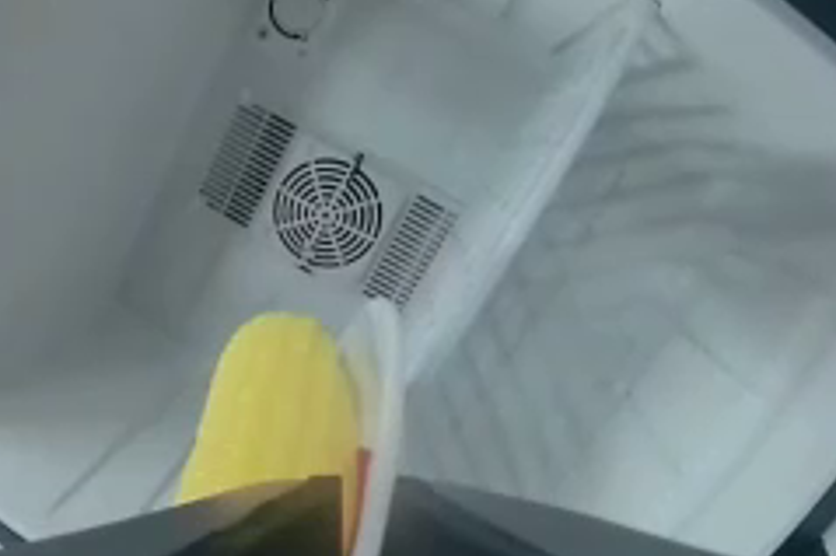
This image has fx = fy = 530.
For the round fan grille, the width is 7.9 cm.
